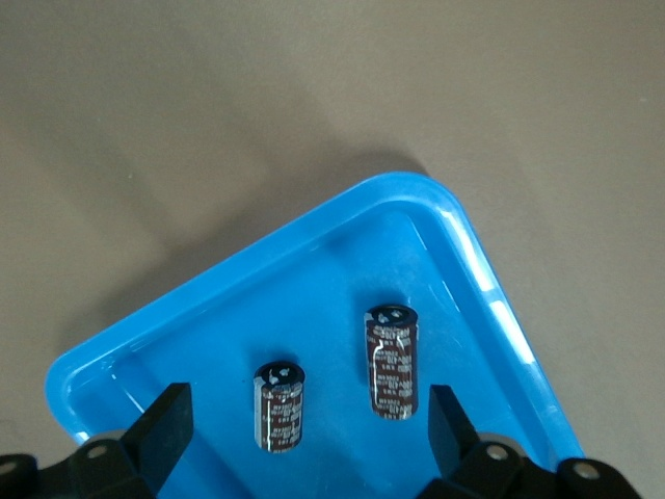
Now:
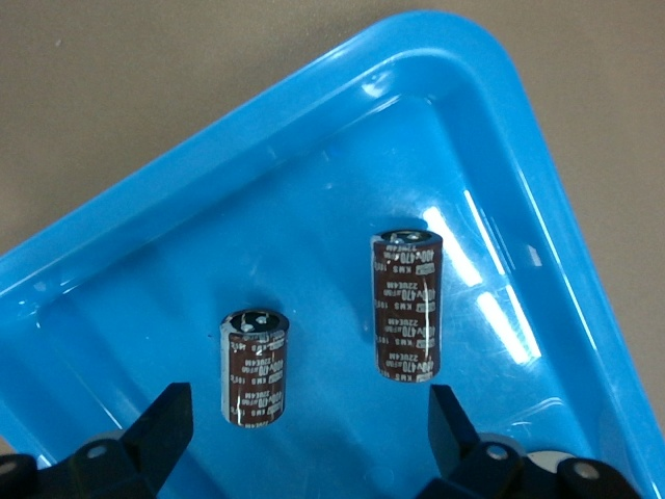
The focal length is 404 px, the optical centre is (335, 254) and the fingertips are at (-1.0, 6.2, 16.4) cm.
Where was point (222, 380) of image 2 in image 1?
[255, 417]
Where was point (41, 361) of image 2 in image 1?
[115, 401]
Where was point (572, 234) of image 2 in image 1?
[508, 316]
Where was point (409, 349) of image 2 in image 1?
[394, 397]
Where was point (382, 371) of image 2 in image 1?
[374, 411]
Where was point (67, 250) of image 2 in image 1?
[143, 329]
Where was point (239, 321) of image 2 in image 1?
[267, 375]
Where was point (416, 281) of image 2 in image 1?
[397, 350]
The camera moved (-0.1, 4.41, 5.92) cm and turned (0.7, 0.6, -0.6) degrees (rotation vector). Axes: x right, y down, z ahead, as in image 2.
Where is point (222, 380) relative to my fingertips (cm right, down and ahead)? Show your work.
In image 1: (255, 417)
Lens distortion: small
With the camera's turn undone = (255, 417) rotated by (-0.7, -0.6, 0.6) degrees = (248, 422)
Shift in y = 422 − 380 = 42 px
Pixels from centre = 422 − 254 = 168 px
Depth = (focal length × move down − pixels from centre × move ahead) / shift = (404 × 4.41 − 168 × 5.92) / 42 = (1781.64 − 994.56) / 42 = 787.08 / 42 = 18.7 cm
Right of the camera = (x − centre x) × depth / focal length = (222 − 335) × 18.7 / 404 = -5.2 cm
Down from the camera = (y − centre y) × depth / focal length = (380 − 254) × 18.7 / 404 = 5.8 cm
Offset = (right, down, depth) − fingertips = (-5.2, 5.8, 18.7) − (-1.0, 6.2, 16.4) = (-4.2, -0.4, 2.3) cm
Would closing now pinch that exact spot? no
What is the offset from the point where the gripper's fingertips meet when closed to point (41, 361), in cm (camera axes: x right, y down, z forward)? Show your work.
In image 1: (115, 401)
Lens distortion: small
With the camera's turn undone = (115, 401) rotated by (-0.7, -0.6, 0.6) degrees = (107, 405)
Shift in x = 107 − 41 = 66 px
Pixels from centre = 107 − 335 = -228 px
Depth = (focal length × move right − pixels from centre × move ahead) / shift = (404 × (-0.1) − (-228) × 5.92) / 66 = (-40.4 − (-1349.76)) / 66 = 1309.36 / 66 = 19.8 cm
Right of the camera ≈ -14.6 cm
Down from the camera ≈ 5.3 cm
Offset = (right, down, depth) − fingertips = (-14.6, 5.3, 19.8) − (-1.0, 6.2, 16.4) = (-13.6, -0.9, 3.4) cm
Would closing now pinch that exact spot? no
